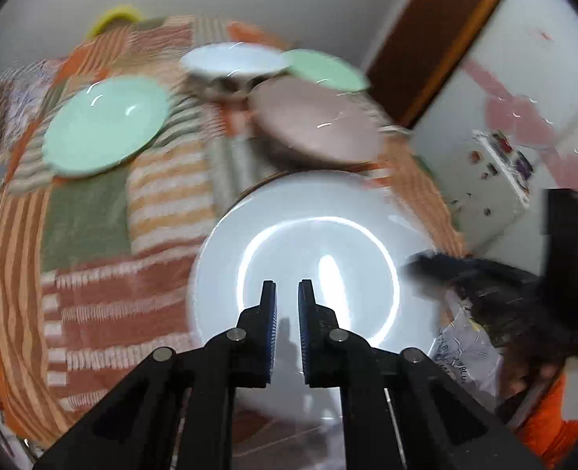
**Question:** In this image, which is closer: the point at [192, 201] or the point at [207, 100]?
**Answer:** the point at [192, 201]

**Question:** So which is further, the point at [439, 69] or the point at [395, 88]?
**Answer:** the point at [395, 88]

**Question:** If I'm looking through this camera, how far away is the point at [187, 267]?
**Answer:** 18.3 cm

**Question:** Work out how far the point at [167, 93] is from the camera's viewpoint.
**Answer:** 26.0 cm

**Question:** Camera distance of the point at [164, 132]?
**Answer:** 23.4 cm

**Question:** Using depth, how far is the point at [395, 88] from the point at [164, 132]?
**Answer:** 217.9 cm

